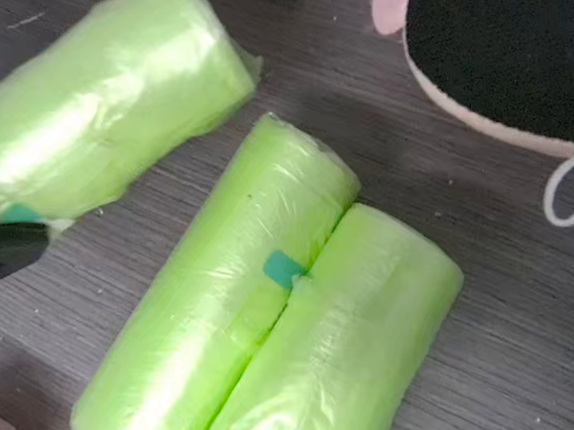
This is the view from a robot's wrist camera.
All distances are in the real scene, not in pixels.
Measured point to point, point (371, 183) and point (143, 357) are 115mm apart.
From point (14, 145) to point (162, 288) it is 70mm.
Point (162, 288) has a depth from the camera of 203mm.
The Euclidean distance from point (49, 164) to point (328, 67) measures 133mm.
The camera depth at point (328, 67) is 249mm.
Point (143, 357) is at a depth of 195mm.
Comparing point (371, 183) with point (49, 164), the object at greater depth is point (371, 183).
